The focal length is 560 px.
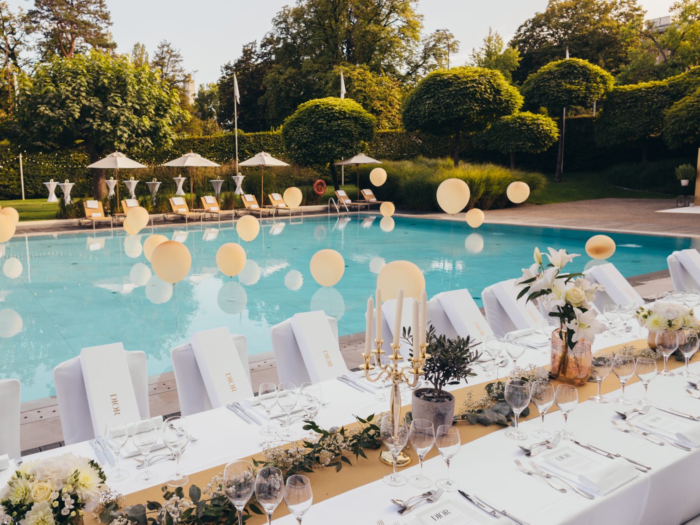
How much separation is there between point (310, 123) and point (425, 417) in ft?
64.7

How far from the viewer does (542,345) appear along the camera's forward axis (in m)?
3.69

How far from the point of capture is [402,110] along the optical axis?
23.8 meters

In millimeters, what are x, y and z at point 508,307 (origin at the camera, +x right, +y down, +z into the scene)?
(1249, 363, 4862)

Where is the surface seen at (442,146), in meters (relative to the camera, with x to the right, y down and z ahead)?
(4.24, -5.59, 27.69)

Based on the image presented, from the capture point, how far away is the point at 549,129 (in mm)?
23729

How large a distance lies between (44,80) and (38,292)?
452 inches

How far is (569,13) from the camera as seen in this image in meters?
36.5

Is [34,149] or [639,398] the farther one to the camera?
[34,149]

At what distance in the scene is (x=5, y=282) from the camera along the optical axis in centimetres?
911

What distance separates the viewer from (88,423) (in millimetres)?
2856

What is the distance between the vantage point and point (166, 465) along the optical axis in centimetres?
204

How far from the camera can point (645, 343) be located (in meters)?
3.82

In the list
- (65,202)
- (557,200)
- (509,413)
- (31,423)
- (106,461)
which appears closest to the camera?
(106,461)

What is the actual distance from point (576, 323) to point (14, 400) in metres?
2.74

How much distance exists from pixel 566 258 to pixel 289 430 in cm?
161

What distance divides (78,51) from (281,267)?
92.6ft

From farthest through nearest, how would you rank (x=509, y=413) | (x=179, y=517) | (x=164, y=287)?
(x=164, y=287) → (x=509, y=413) → (x=179, y=517)

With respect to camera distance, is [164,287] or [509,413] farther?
[164,287]

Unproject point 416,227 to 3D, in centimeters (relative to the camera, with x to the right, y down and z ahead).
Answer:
(187, -106, 1726)

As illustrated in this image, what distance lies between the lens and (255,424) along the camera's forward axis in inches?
95.2

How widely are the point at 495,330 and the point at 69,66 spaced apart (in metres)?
17.3

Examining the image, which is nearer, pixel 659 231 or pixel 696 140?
pixel 659 231
